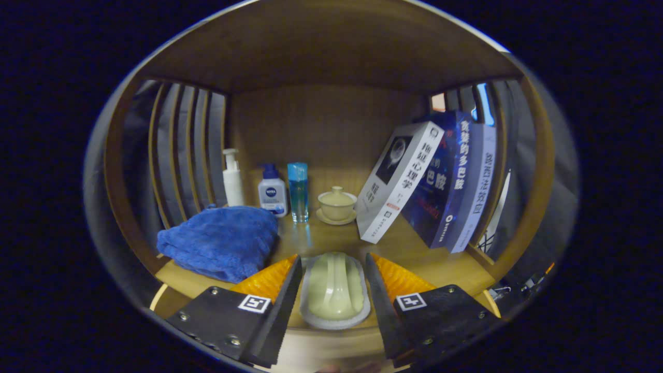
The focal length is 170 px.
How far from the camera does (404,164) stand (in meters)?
0.249

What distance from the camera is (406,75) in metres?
0.241

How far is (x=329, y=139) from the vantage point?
386 millimetres

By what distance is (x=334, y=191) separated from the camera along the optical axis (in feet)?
1.144

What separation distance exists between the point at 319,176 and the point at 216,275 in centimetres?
33.4

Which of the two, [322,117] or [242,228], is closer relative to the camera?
[242,228]

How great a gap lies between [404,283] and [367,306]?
92 millimetres

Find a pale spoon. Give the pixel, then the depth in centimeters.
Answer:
(334, 285), 13.8 centimeters

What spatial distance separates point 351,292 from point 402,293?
8.9 centimetres

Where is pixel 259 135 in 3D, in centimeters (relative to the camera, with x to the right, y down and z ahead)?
(-19.1, -16.4, 37.1)

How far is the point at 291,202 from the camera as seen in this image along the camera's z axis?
351 mm

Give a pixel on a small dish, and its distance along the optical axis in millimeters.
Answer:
(311, 305), 123 millimeters

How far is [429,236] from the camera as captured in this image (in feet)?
0.865

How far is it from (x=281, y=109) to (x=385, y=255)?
1.380 ft

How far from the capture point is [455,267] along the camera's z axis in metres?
0.197

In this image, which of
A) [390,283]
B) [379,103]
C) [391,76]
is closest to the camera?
[390,283]

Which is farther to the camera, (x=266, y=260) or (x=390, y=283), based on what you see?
(x=266, y=260)

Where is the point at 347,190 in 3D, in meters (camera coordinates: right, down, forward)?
(0.030, -0.009, 0.432)

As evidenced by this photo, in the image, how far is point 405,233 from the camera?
312 mm

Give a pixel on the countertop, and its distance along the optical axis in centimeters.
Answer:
(414,248), 26.3 centimeters
